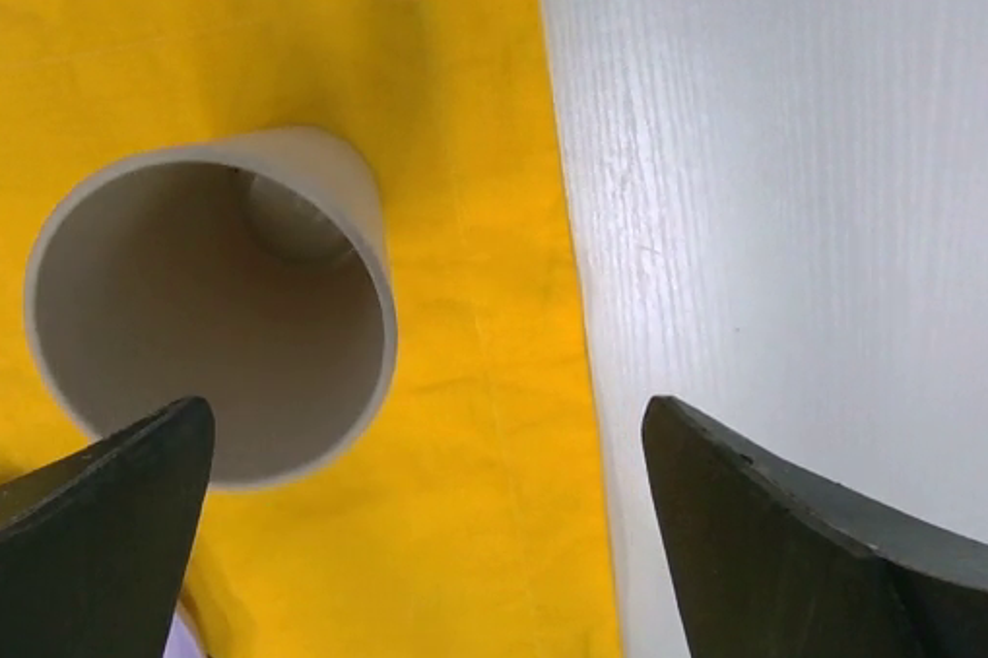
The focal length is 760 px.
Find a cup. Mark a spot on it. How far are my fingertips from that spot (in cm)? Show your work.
Where the fingertips would meet: pixel (425, 406), depth: about 14.9 cm
Cup: pixel (218, 272), depth: about 27.0 cm
Forward = object depth - fingertip depth = 27.0 - 14.9 = 12.1 cm
Right of the fingertips: about -7.7 cm
Down from the fingertips: about -3.1 cm
Distance = sqrt(forward^2 + right^2 + down^2) = sqrt(12.1^2 + (-7.7)^2 + (-3.1)^2) = 14.7 cm
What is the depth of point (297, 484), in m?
0.341
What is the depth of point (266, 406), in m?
0.218
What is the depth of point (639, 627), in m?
0.376
